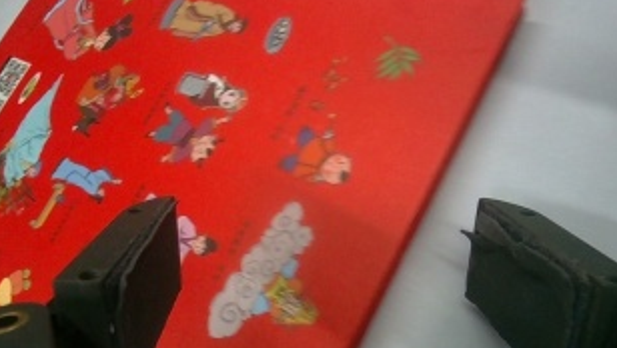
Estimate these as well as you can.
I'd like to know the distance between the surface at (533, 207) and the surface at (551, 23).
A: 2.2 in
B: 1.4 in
A
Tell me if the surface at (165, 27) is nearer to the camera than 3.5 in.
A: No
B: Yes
A
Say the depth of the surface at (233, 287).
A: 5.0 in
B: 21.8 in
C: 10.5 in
A
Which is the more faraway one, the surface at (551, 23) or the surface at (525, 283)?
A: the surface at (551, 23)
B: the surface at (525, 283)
A
